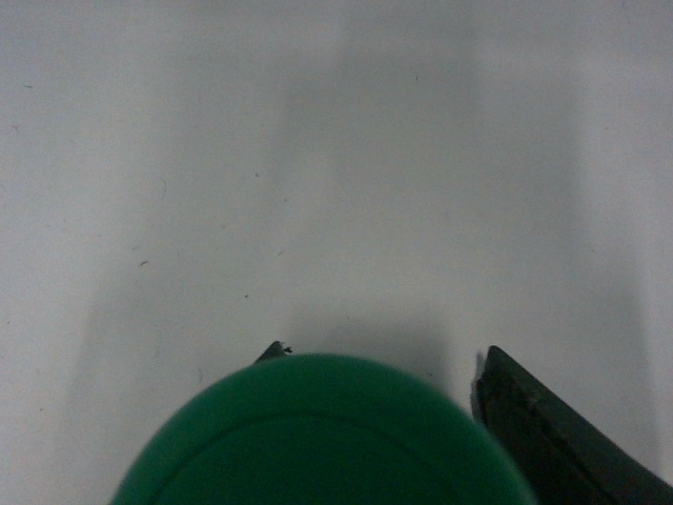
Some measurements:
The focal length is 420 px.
From the camera, how far is the spot at [653, 331]? -> 11.0 cm
From the camera, how far is the spot at [224, 22]? -> 14.3 cm
From the camera, how far is the spot at [27, 62]? -> 14.3 cm
From the camera, how far is the spot at [517, 197]? -> 12.2 cm
